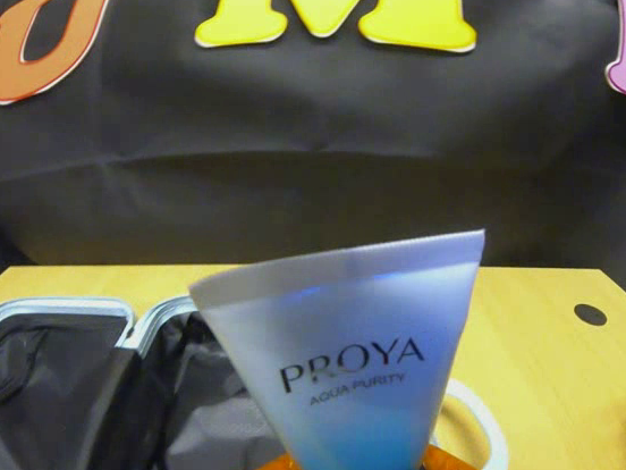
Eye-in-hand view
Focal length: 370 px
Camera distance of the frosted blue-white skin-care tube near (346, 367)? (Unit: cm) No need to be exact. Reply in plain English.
Relative to the camera, the frosted blue-white skin-care tube near (346, 367) sits at a depth of 7cm.
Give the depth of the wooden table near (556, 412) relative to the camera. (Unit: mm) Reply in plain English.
The distance between the lens and the wooden table near (556, 412) is 236mm.
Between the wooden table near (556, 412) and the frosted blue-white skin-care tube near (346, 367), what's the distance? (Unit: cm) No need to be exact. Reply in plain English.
As the crow flies, the wooden table near (556, 412) to the frosted blue-white skin-care tube near (346, 367) is 31cm.
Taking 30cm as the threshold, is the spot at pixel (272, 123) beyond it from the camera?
Yes.
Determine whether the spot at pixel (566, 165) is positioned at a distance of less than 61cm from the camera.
Yes.
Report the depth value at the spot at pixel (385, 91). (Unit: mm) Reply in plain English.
The camera sees the spot at pixel (385, 91) at a depth of 390mm.
